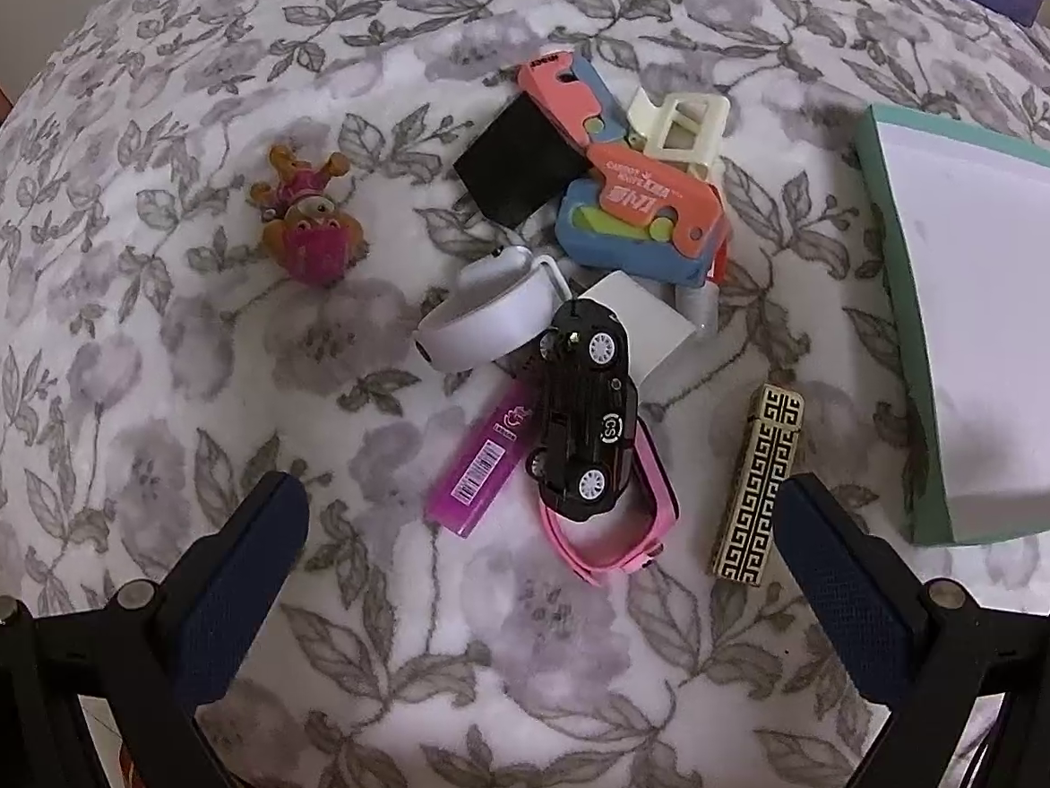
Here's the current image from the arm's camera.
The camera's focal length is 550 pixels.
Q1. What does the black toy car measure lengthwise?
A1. 3in.

